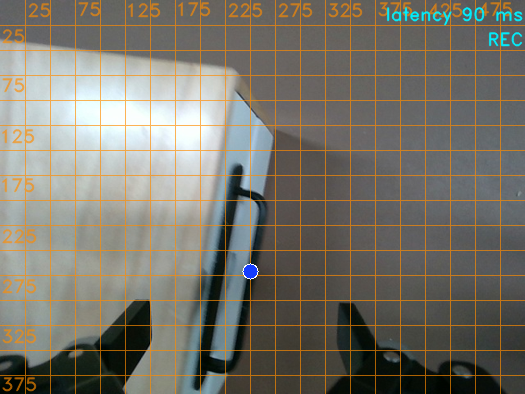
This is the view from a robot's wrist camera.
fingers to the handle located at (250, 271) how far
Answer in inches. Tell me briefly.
The separation between the fingertips and the handle located at (250, 271) measures 4.4 inches.
